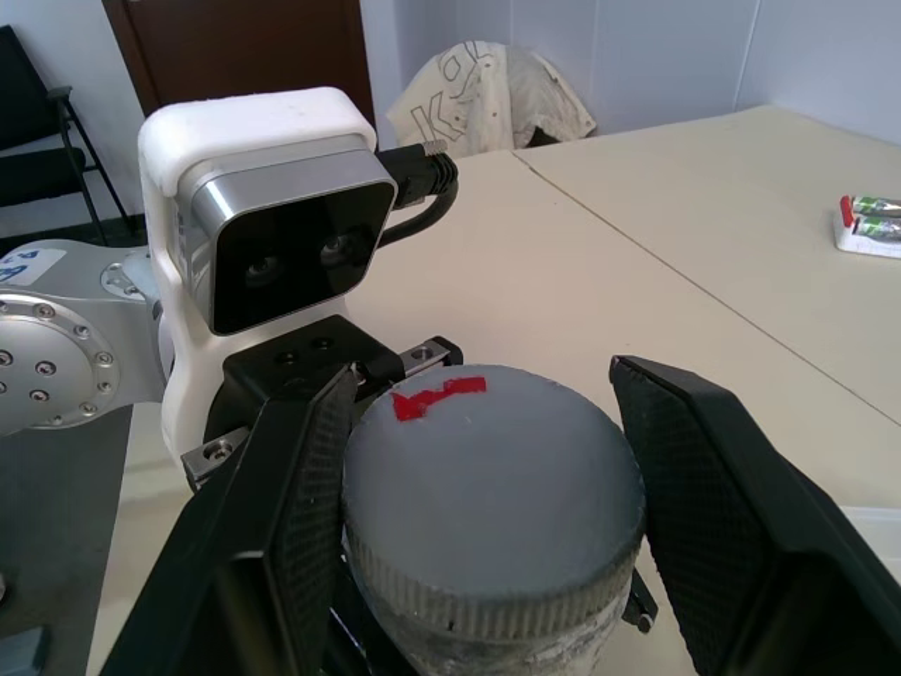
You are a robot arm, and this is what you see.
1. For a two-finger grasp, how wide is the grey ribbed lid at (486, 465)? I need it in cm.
4.4
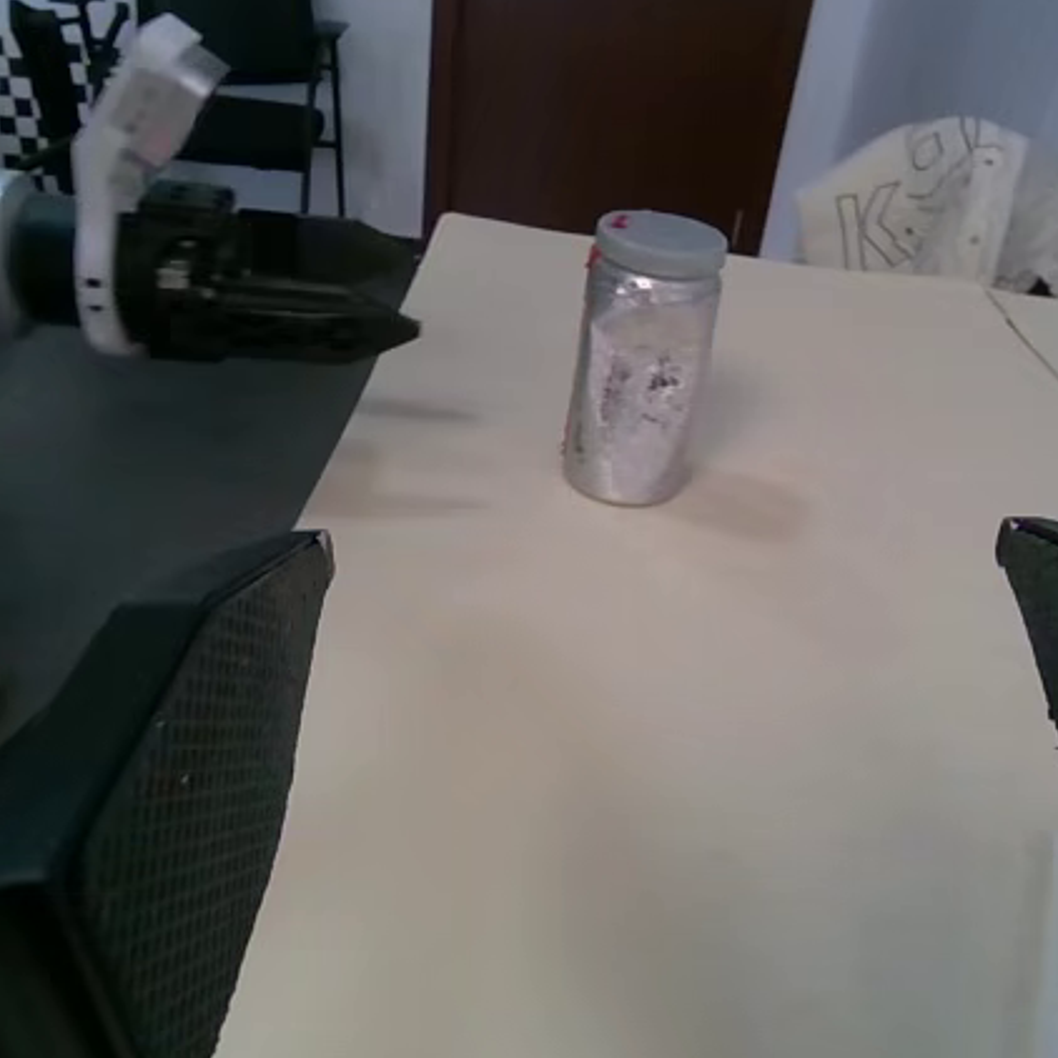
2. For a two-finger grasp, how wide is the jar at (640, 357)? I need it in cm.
5.2
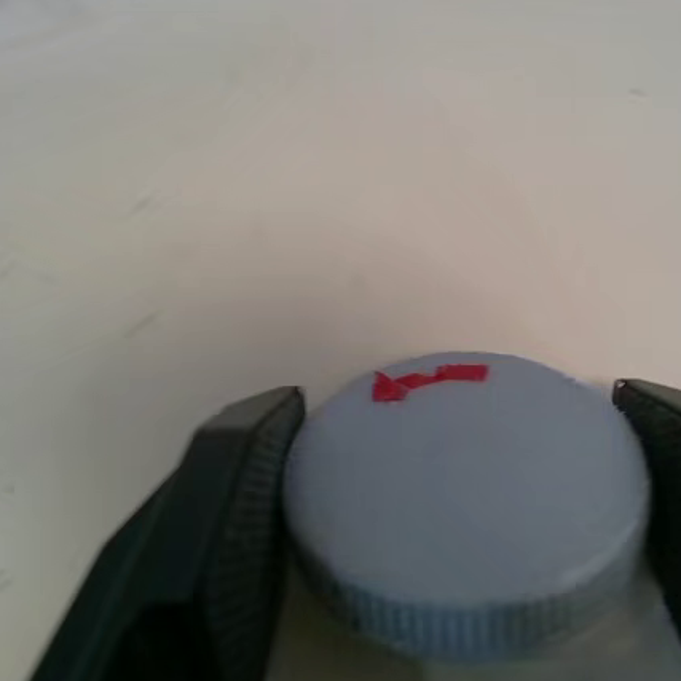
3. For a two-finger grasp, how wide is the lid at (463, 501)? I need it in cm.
4.4
